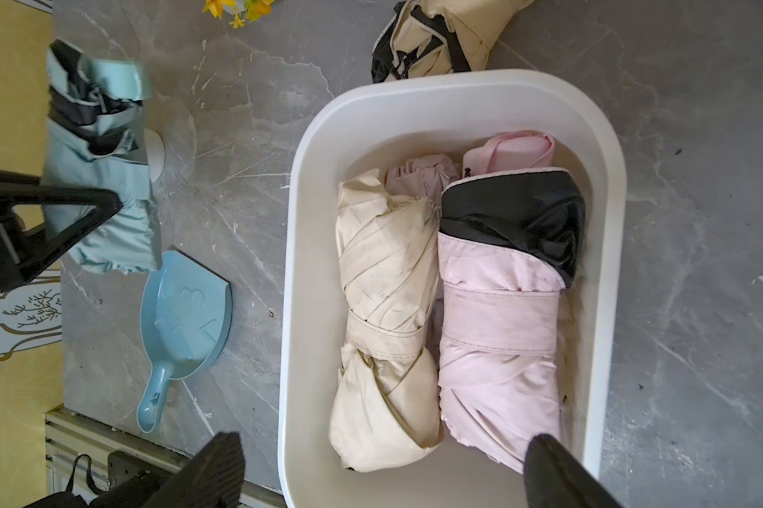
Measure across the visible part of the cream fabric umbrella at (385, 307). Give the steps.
True size ≈ 16.1 cm
Endpoints: (385, 189), (385, 467)
Size in pixels = 467 − 189 = 278 px
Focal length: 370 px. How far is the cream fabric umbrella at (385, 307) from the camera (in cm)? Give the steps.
Distance from the camera = focal length × true size / size in pixels = 370 × 16.1 / 278 = 21.4 cm
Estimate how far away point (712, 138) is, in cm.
23.4
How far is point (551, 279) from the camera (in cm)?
18.0
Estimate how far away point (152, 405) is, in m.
0.463
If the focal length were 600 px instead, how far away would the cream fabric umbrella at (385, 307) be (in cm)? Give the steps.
Distance from the camera = focal length × true size / size in pixels = 600 × 16.1 / 278 = 34.7 cm
